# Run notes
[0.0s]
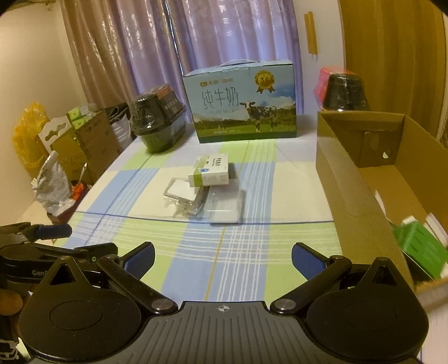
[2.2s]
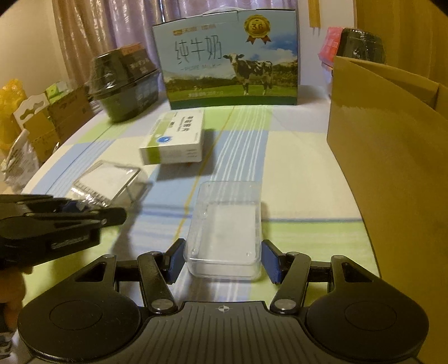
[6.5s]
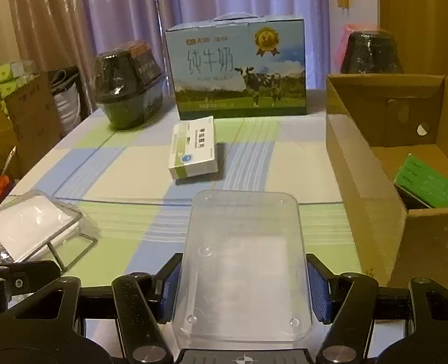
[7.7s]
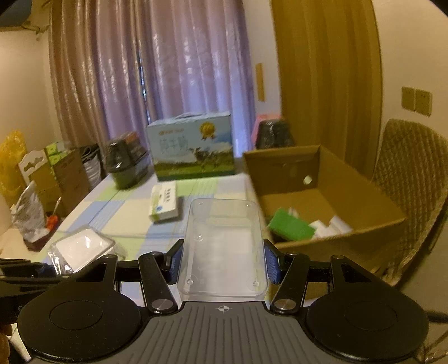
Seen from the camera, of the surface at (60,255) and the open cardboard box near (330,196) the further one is the open cardboard box near (330,196).
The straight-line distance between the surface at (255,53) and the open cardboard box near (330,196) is 993 millimeters.
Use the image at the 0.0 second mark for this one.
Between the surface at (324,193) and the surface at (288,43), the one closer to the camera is the surface at (324,193).
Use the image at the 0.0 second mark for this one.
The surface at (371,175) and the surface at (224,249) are 338 millimeters apart.
